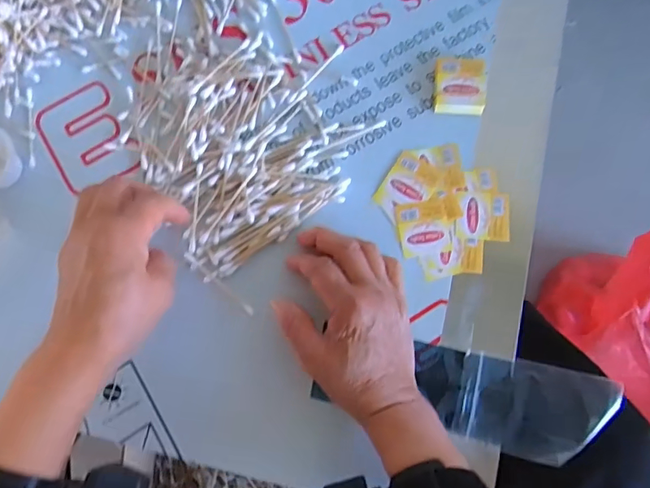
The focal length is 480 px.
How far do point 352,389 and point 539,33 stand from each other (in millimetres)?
362

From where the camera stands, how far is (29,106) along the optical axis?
1.339ft

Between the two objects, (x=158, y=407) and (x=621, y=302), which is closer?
(x=158, y=407)

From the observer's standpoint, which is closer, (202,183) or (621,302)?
(202,183)

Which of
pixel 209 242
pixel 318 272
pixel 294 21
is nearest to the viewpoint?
pixel 318 272

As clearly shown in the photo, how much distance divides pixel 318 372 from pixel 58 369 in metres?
0.158

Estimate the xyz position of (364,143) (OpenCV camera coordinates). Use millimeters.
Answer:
(33, -85, 407)

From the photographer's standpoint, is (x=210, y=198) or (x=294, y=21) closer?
(x=210, y=198)

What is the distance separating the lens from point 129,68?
41.7 cm

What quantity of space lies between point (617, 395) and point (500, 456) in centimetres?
9.2

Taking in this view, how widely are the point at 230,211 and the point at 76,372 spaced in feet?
0.539

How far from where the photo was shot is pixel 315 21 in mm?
429

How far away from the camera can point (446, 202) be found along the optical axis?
394mm

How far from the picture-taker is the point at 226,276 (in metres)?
0.379

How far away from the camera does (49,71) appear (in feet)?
1.342

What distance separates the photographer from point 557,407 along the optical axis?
34.8 cm

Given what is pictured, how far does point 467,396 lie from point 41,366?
0.942ft

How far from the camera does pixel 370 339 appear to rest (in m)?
0.320

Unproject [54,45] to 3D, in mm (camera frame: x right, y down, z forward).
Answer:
(-235, -172, 412)

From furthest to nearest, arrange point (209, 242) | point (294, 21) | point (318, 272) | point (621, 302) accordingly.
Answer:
1. point (621, 302)
2. point (294, 21)
3. point (209, 242)
4. point (318, 272)

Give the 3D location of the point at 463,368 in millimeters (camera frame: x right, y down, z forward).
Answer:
(105, 94, 369)

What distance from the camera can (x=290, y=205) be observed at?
0.381 m

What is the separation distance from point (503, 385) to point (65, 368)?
11.65 inches
